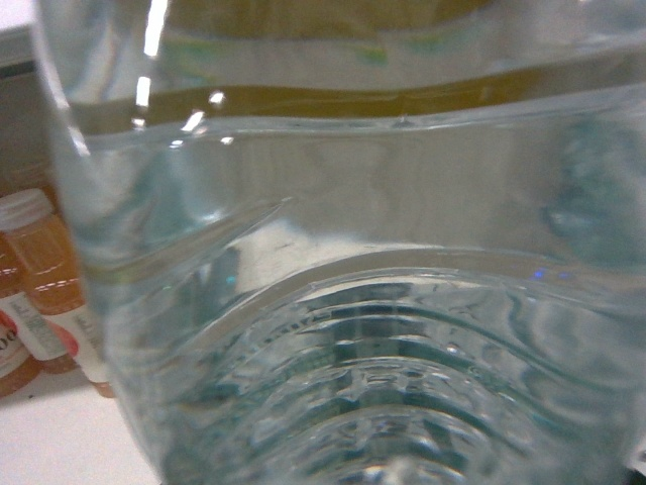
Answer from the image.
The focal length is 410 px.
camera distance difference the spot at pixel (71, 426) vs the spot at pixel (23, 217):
7 cm.
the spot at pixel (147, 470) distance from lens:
30 cm.
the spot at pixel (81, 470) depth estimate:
32 cm.
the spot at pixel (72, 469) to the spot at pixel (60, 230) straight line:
19 cm.
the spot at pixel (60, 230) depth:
31 cm.
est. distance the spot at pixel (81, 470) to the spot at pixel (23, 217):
20 cm.
